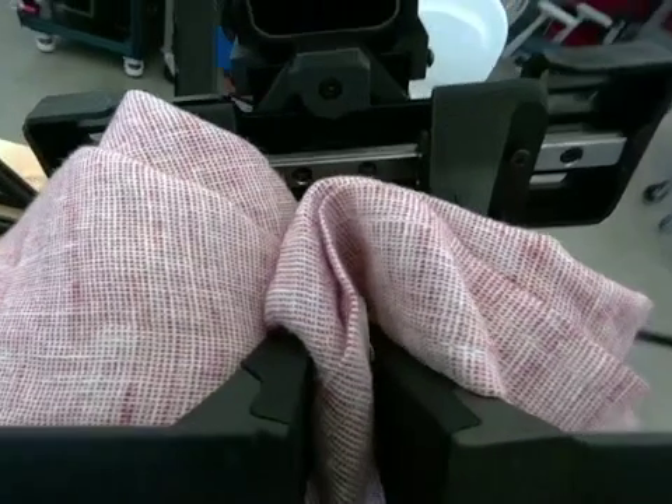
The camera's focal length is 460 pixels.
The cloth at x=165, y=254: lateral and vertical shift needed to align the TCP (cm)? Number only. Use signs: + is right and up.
[-3.5, 2.5]
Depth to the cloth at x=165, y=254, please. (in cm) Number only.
8.7
